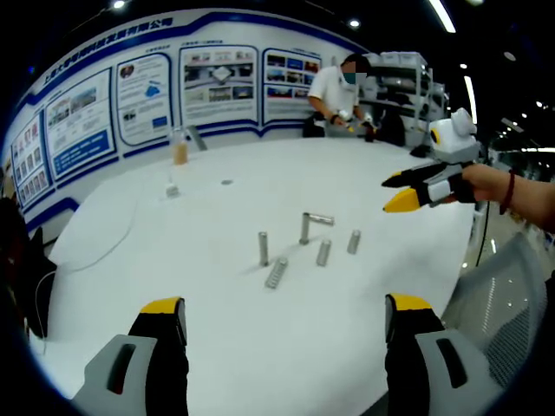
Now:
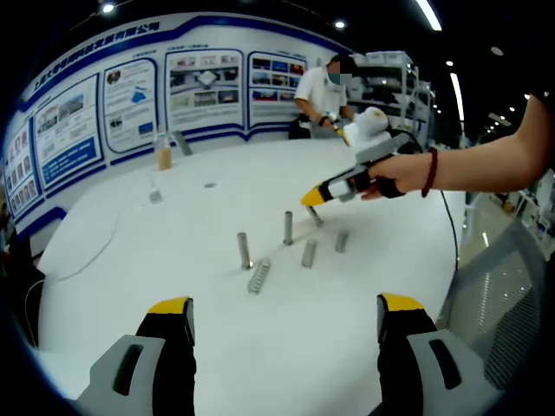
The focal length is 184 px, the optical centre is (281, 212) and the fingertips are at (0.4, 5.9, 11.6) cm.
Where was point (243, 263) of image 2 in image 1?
[261, 261]
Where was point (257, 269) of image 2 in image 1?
[275, 266]
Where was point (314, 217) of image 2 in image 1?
[329, 219]
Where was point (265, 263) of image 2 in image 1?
[282, 260]
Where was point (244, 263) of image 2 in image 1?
[262, 261]
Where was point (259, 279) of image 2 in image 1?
[276, 277]
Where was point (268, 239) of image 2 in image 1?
[285, 238]
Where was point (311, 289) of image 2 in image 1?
[325, 287]
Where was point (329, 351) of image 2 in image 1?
[340, 348]
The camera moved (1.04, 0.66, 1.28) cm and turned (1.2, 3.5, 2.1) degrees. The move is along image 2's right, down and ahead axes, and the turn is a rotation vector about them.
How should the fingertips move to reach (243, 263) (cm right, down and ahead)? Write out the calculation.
Same point in image 1: (261, 261)
Lens distortion: small
Without the rotation = (261, 261) rotated by (-1.2, -3.5, -2.1) degrees = (251, 266)
Disparity in x = 251 - 243 = 8 px, too small to triangulate
Depth by eye: about 25.0 cm
Right of the camera: about -5.5 cm
Down from the camera: about 7.3 cm
Offset = (right, down, depth) - fingertips = (-5.5, 7.3, 25.0) - (0.4, 5.9, 11.6) = (-5.9, 1.4, 13.4) cm
Is that point where the fingertips would close? no
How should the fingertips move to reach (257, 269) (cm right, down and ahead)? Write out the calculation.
Same point in image 1: (275, 266)
Lens distortion: small
Without the rotation = (275, 266) rotated by (-1.2, -3.5, -2.1) degrees = (266, 271)
Disparity in x = 266 - 257 = 9 px, too small to triangulate
Depth by eye: about 24.5 cm
Right of the camera: about -3.3 cm
Down from the camera: about 7.8 cm
Offset = (right, down, depth) - fingertips = (-3.3, 7.8, 24.5) - (0.4, 5.9, 11.6) = (-3.7, 1.9, 12.9) cm
Is that point where the fingertips would close? no
